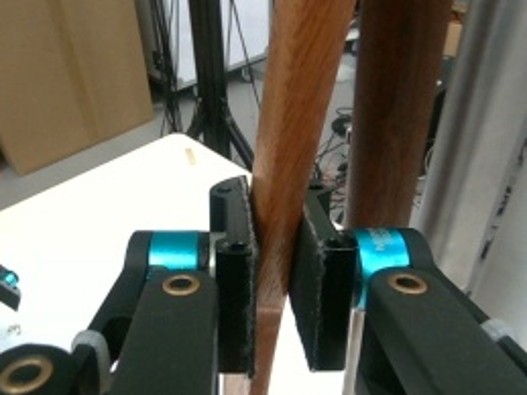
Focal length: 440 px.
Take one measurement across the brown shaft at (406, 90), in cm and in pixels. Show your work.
Physical size ≈ 1.7 cm
Edge pixels: (357, 82), (434, 95)
Size in pixels = √((434 - 357)² + (95 - 82)²) = 78 px
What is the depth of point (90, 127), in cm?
219.1
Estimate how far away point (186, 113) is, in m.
2.452
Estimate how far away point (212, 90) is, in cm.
161.8
